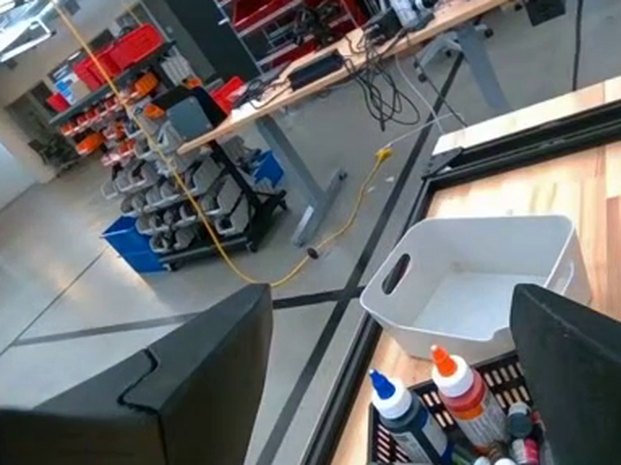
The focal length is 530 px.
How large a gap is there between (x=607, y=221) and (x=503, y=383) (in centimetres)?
24.2

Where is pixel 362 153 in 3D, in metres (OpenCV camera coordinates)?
(0.358, -0.542, 3.558)

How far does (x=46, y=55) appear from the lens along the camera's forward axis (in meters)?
5.33

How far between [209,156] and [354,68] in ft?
4.34

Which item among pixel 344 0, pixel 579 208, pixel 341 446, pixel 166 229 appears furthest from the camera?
pixel 344 0

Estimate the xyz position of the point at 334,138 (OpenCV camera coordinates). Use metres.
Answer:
(0.195, -0.736, 4.094)

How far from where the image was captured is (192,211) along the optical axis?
3302mm

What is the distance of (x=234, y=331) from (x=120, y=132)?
3.30m

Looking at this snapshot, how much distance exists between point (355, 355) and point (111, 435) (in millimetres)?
551

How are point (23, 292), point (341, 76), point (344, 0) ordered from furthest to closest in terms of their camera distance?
point (23, 292), point (344, 0), point (341, 76)

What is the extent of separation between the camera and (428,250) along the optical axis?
600 mm

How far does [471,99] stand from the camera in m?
3.21

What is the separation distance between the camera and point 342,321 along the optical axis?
2.17 meters

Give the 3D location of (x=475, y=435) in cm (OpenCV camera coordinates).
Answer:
(12.5, 15.2, 38.9)

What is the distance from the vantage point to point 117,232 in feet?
12.54

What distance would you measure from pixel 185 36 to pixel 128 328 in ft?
9.78

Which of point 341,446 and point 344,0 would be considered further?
point 344,0

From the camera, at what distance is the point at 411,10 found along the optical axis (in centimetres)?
200.1

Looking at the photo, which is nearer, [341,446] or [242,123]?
[341,446]

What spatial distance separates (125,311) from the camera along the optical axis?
3.61 meters

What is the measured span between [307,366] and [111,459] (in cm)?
208.7

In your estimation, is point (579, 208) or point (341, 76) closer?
point (579, 208)

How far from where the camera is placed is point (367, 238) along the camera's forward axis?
260.8 cm
